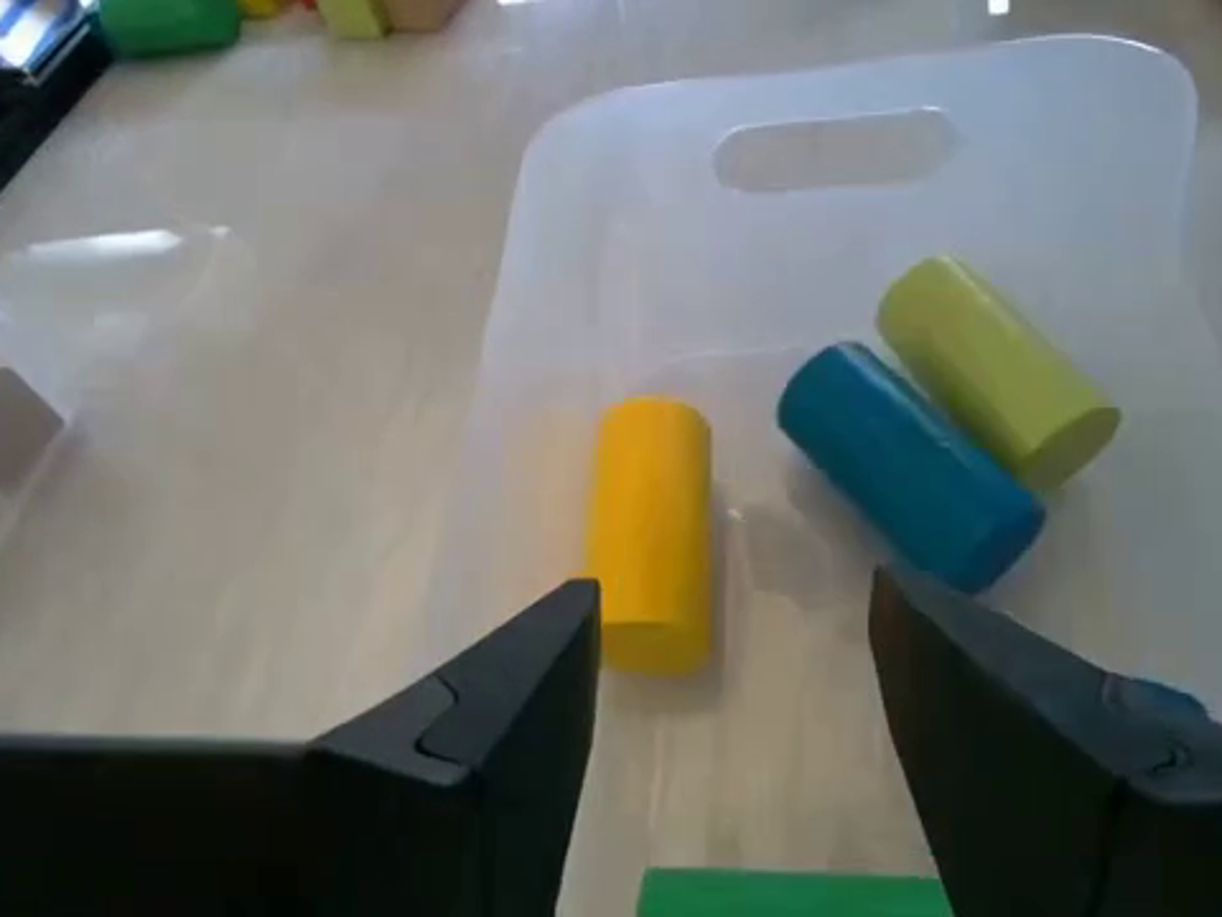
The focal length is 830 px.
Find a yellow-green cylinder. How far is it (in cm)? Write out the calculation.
Location: (996, 370)
Opposite edges: (897, 280), (1088, 462)
Span in pixels = √((1088 − 897)² + (462 − 280)²) = 264 px
True span ≈ 6.4 cm
Depth = focal length × true span ÷ span in pixels = 830 × 6.4 ÷ 264 = 20.1 cm
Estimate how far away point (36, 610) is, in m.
0.238
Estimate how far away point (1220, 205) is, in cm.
25.1
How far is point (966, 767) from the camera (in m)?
0.080
